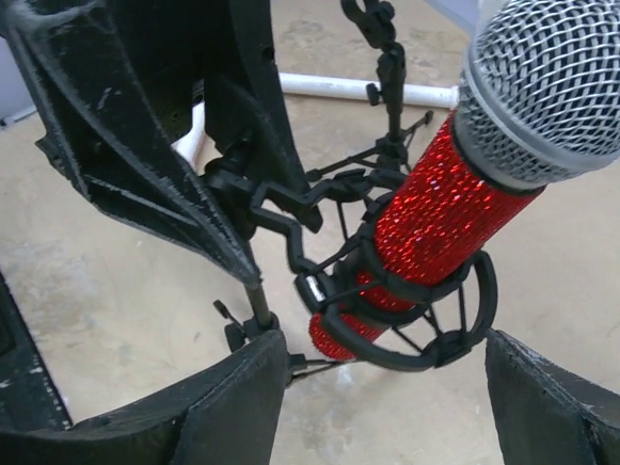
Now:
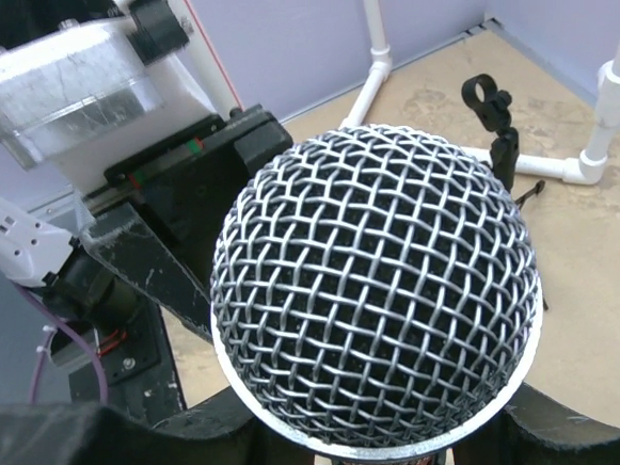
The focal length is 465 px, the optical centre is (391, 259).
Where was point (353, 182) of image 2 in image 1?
moved
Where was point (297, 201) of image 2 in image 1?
moved
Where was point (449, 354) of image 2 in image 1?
moved
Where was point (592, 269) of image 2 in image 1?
hidden
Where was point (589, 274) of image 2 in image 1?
hidden
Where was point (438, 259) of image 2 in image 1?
moved
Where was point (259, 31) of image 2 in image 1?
out of view
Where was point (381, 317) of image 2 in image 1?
moved
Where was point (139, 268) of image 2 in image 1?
moved
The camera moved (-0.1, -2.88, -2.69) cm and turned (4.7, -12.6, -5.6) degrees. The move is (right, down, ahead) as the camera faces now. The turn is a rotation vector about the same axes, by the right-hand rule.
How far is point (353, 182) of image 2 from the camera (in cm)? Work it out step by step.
Same point in image 1: it moved, so can't triangulate
Estimated depth ≈ 7.4 cm
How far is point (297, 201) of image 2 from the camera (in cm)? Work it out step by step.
Same point in image 1: it moved, so can't triangulate
Estimated depth ≈ 7.4 cm
